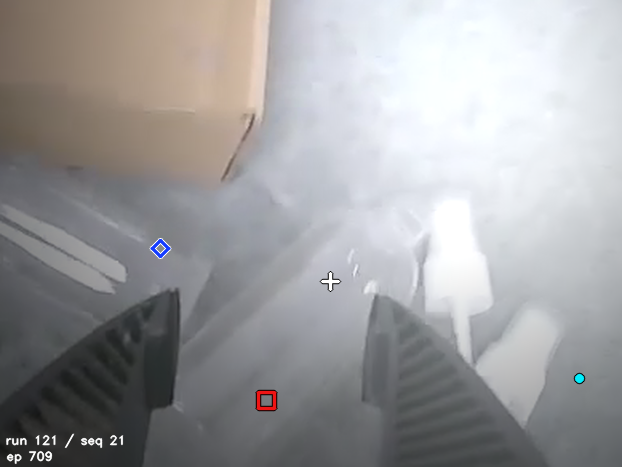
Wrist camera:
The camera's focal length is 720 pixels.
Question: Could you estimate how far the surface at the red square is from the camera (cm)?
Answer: 23.9

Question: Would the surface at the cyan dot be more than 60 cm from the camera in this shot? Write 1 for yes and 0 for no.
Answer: 0

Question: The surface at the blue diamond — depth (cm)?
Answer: 25.2

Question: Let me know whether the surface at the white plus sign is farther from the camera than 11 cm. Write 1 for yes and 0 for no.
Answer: 1

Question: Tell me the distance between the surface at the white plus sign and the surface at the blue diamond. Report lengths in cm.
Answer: 6.3

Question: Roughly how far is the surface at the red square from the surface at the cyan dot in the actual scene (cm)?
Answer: 12.2

